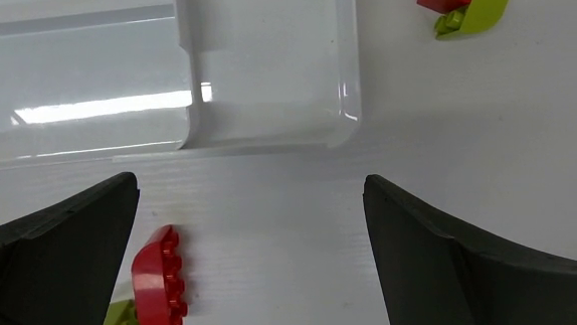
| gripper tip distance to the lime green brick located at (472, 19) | 161 mm |
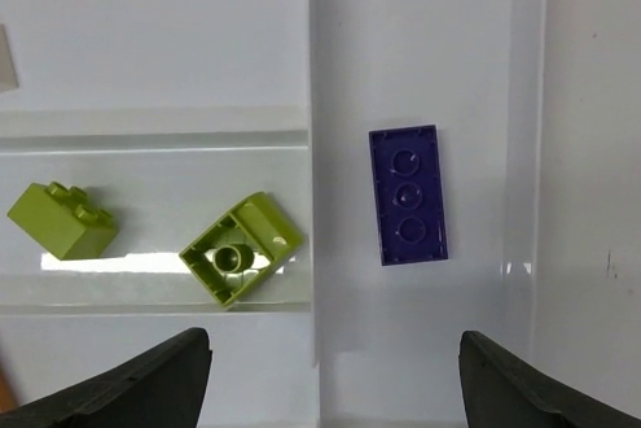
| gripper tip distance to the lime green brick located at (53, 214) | 151 mm |
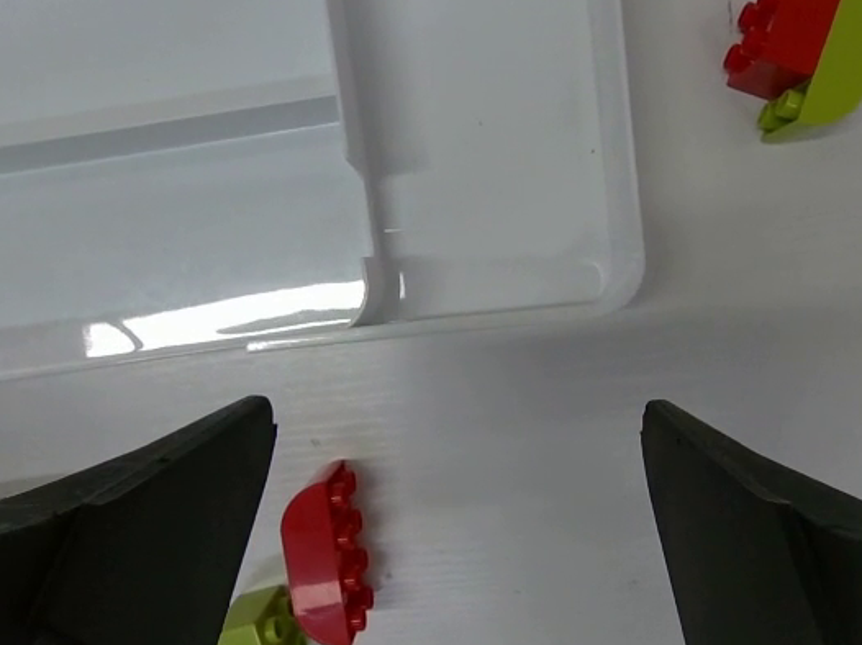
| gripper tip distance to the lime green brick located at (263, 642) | 150 mm |
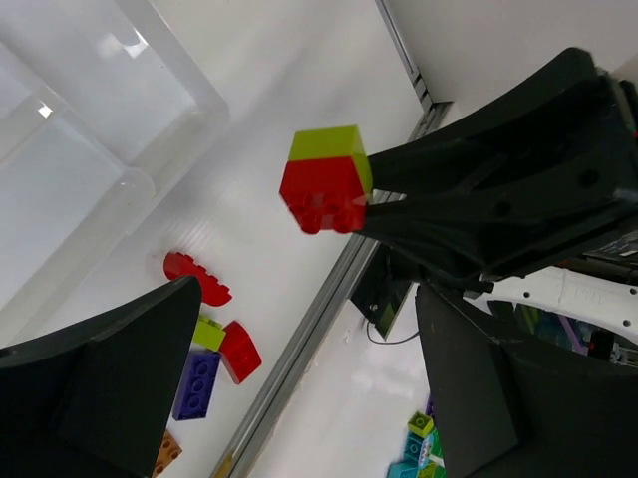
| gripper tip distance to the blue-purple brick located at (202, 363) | 265 mm |
